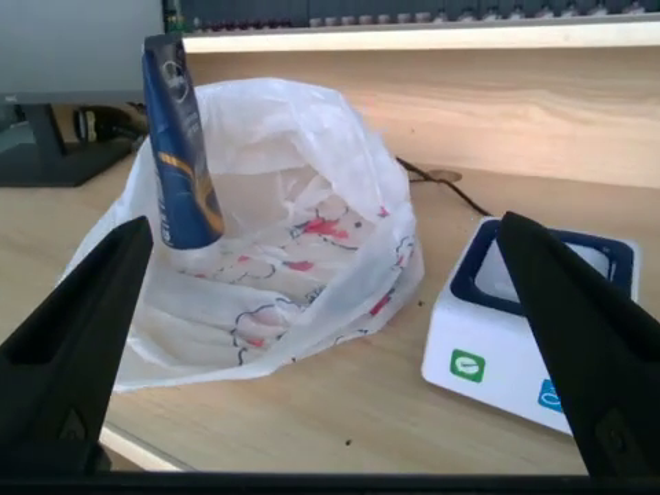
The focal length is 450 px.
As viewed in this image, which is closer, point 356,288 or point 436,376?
point 436,376

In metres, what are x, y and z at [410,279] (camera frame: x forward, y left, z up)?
(0.353, -0.060, -0.025)

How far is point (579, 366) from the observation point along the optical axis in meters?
0.092

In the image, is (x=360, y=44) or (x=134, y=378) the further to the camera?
(x=360, y=44)

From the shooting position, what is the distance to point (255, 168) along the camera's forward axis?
1.707ft

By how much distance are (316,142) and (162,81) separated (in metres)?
0.179

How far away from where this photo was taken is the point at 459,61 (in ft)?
1.796

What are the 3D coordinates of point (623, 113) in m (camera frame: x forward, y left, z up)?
(0.512, -0.312, 0.143)

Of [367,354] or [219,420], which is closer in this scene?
[219,420]

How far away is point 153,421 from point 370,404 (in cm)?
13.2

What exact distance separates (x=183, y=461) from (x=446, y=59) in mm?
506

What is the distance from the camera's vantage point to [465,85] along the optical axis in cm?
56.2

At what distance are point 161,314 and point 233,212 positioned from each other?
0.183 metres

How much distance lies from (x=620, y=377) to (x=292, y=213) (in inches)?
16.89

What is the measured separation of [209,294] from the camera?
363 mm

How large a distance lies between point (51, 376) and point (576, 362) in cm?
9.5

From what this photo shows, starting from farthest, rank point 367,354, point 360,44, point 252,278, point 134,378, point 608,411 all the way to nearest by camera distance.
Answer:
point 360,44 > point 252,278 > point 367,354 > point 134,378 > point 608,411

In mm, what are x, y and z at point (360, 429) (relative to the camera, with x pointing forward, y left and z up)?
(263, -17, -104)

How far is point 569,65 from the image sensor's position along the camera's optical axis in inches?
19.99

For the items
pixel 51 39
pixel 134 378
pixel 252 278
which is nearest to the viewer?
pixel 134 378

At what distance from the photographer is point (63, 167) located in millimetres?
657

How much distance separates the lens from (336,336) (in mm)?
306

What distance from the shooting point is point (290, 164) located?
1.686 feet
